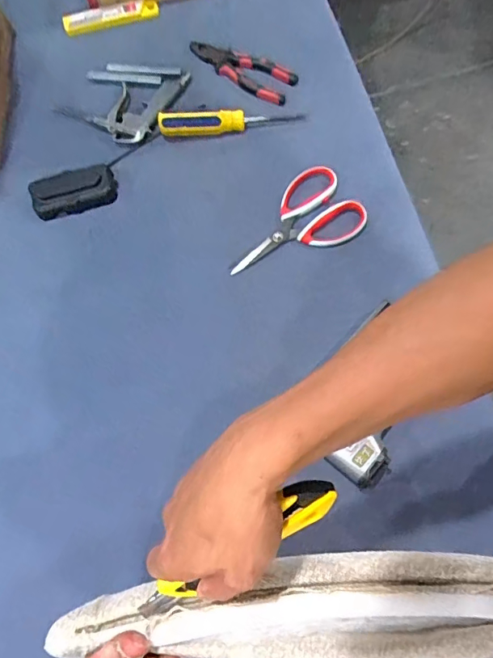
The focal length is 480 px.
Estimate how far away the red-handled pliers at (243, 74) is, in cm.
67.8
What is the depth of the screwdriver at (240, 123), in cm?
65.0
